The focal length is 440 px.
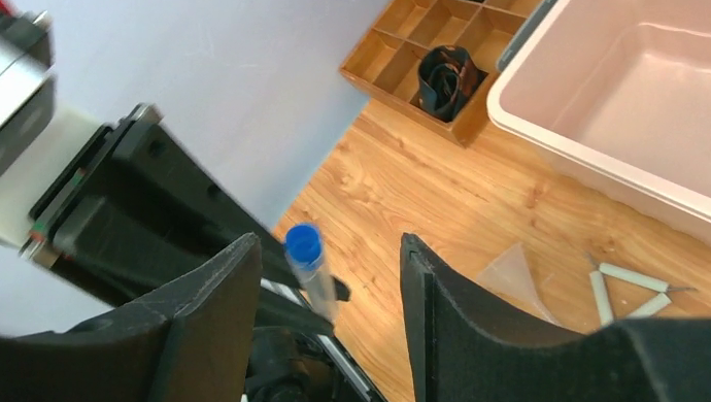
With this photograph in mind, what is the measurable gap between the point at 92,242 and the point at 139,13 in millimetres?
457

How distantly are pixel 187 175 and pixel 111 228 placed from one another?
0.038 m

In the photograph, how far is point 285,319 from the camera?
0.204m

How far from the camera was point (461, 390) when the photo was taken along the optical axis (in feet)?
0.229

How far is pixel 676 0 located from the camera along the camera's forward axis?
413mm

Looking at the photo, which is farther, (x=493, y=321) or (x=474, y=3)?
(x=474, y=3)

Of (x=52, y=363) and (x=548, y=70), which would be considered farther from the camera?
(x=548, y=70)

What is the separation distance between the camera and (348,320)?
57.6cm

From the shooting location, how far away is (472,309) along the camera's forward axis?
0.083m

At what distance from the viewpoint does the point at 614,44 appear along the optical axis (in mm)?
466

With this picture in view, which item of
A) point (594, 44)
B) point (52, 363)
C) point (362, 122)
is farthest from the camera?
point (362, 122)

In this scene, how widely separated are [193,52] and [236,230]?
1.497 ft

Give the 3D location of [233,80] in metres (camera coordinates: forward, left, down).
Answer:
(0.625, 0.175, -0.172)

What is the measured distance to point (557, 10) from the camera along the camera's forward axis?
40.3cm

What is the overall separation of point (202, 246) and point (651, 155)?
44.6cm

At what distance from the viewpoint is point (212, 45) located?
23.02 inches

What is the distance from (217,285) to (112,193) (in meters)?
0.106

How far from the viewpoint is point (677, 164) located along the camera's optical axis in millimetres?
430

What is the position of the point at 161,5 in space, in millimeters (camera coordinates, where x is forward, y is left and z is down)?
(525, 237, -238)

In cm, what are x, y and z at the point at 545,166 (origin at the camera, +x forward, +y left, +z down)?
(50.8, -21.7, -4.0)

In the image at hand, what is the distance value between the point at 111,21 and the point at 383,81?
0.369m

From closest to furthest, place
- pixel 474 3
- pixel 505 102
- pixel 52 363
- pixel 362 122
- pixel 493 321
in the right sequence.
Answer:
pixel 52 363, pixel 493 321, pixel 505 102, pixel 474 3, pixel 362 122

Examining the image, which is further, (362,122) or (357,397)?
(362,122)
